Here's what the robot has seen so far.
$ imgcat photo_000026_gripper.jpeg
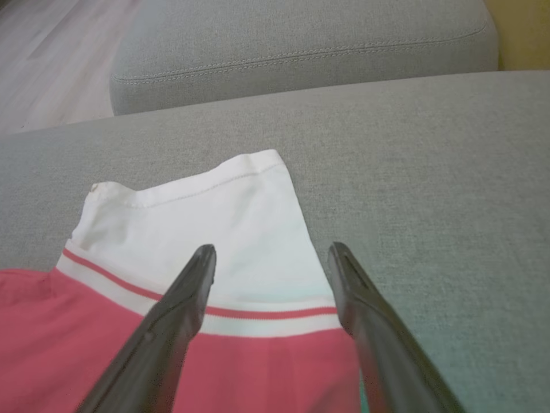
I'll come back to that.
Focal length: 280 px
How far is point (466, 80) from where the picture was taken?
9.8 in.
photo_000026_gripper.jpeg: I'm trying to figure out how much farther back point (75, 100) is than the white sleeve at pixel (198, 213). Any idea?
33.6 in farther.
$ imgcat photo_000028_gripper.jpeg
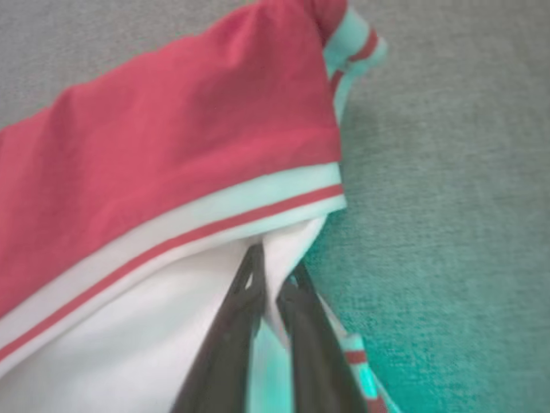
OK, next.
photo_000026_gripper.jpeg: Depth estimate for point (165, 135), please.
Approximately 9.5 in.
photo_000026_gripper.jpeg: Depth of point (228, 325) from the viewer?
Its depth is about 5.1 in.
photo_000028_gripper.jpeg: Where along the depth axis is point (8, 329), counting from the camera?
Estimated at 3.7 in.
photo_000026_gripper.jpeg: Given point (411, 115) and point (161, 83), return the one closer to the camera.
Point (411, 115) is closer.
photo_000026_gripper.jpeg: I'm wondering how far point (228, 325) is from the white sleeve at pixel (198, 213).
The distance is about 3.0 in.
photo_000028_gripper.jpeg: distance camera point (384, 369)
Roughly 3.5 in from the viewpoint.
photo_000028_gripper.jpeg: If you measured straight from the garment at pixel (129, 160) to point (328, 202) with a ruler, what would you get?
They're about 2.5 in apart.
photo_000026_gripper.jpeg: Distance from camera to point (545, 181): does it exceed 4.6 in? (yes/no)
Yes
